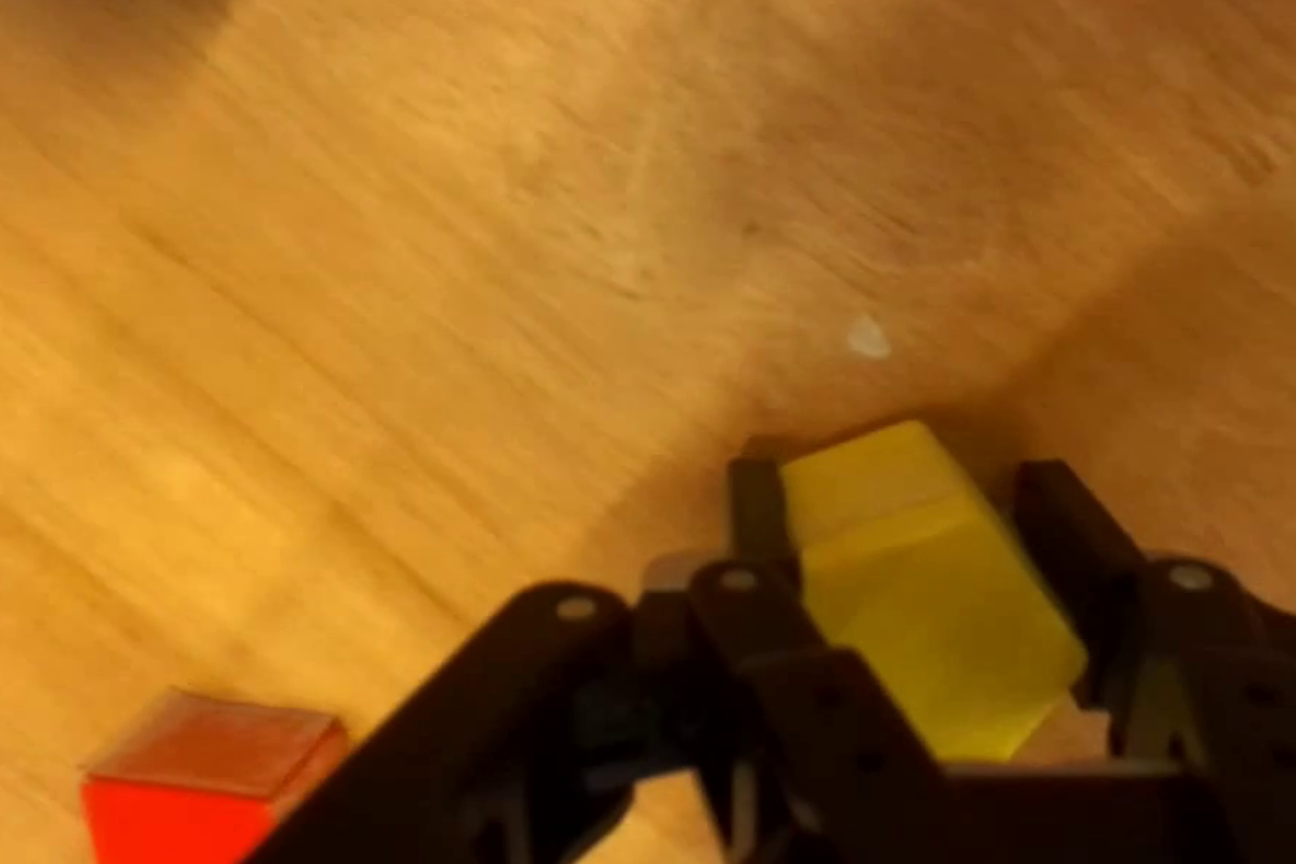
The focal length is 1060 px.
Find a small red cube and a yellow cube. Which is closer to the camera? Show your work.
Small red cube: pixel (172, 832), depth: about 19.8 cm
Yellow cube: pixel (935, 603), depth: about 14.2 cm
Comparison: 14.2 < 19.8
Closer to the camera: yellow cube
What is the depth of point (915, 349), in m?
0.172
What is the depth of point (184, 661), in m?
0.216
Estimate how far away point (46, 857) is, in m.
0.240
